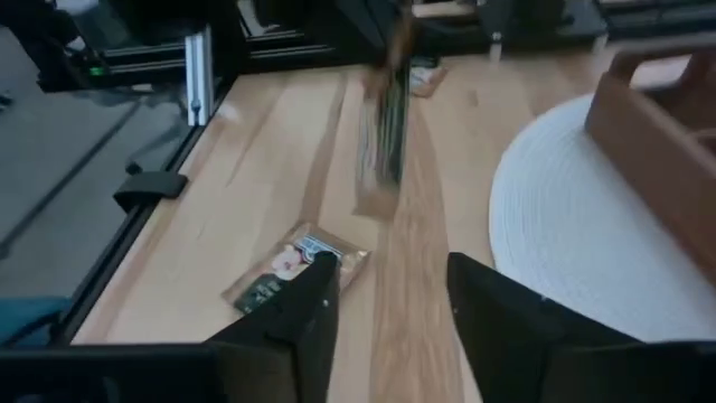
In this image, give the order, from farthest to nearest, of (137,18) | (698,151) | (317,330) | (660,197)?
(660,197) > (698,151) > (137,18) > (317,330)

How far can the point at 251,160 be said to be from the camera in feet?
1.066

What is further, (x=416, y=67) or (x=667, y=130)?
(x=416, y=67)

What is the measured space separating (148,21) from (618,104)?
0.948 feet

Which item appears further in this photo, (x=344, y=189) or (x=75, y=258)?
(x=75, y=258)

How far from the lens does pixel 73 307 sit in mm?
236

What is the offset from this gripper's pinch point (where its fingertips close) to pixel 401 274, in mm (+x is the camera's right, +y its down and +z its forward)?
(15, 25, 114)

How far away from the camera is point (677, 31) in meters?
0.380

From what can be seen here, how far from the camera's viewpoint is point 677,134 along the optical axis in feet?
0.670

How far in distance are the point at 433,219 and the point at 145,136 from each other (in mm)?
2175

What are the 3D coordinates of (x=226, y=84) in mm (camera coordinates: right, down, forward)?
(-160, -143, 434)

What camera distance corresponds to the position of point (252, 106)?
39.2cm

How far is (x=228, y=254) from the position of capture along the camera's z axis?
252mm

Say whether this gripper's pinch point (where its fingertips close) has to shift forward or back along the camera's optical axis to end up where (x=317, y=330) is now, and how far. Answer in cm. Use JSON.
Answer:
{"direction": "back", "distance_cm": 3.5}

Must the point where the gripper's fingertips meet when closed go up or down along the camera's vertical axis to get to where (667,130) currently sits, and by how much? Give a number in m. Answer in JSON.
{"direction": "up", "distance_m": 0.061}

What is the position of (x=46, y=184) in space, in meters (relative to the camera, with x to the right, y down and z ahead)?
(-1.582, -0.097, 1.812)

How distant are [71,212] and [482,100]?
1.928 metres

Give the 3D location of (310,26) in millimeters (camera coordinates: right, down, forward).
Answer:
(-22, -80, 164)

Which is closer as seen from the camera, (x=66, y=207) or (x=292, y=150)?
(x=292, y=150)

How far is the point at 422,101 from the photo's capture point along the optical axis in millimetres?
358

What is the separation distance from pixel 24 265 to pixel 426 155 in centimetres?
182.5

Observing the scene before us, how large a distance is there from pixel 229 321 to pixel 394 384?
0.337ft

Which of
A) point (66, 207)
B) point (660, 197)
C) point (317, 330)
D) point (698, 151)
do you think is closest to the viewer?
point (317, 330)

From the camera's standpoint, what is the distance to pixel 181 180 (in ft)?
1.003

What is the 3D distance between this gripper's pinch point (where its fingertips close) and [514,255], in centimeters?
14.1

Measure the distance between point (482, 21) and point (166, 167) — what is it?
37.0cm

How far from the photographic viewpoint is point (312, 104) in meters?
0.380
